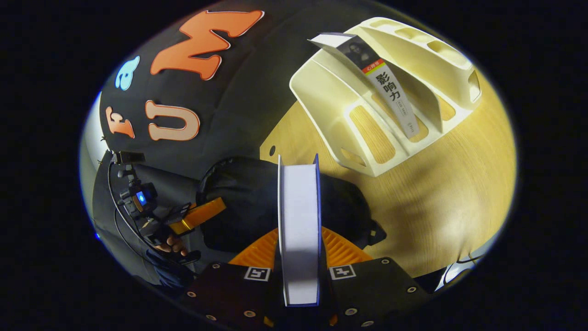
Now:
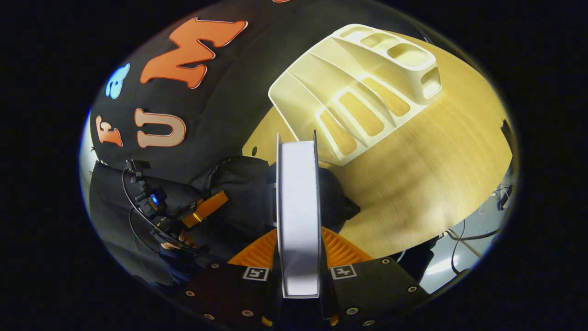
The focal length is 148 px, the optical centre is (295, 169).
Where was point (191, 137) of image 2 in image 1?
[205, 131]
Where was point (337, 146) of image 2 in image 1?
[370, 153]
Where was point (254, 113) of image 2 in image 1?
[274, 107]
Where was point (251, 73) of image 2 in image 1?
[271, 65]
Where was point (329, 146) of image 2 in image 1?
[361, 152]
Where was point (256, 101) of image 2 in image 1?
[276, 94]
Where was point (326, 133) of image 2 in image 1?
[357, 136]
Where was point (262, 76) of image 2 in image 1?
[283, 68]
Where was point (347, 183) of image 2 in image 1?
[378, 199]
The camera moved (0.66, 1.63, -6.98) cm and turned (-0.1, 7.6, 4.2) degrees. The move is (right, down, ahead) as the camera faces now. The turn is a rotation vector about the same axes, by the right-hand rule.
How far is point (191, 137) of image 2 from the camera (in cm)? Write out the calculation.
Match in image 1: (205, 131)
Lens distortion: too large to triangulate
Depth ≈ 64.1 cm
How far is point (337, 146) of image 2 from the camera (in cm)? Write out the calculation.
Match in image 1: (370, 153)
Lens distortion: too large to triangulate
Depth ≈ 37.1 cm
